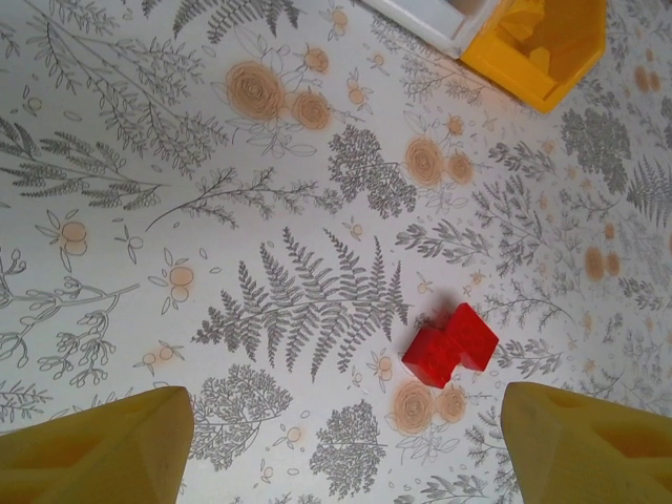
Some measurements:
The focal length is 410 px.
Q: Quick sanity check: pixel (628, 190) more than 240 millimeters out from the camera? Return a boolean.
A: true
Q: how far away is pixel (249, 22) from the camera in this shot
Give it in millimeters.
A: 271
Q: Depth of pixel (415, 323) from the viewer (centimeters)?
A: 31.7
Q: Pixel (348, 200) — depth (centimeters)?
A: 29.7
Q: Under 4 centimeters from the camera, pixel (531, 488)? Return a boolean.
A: false
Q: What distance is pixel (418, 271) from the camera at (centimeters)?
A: 32.4
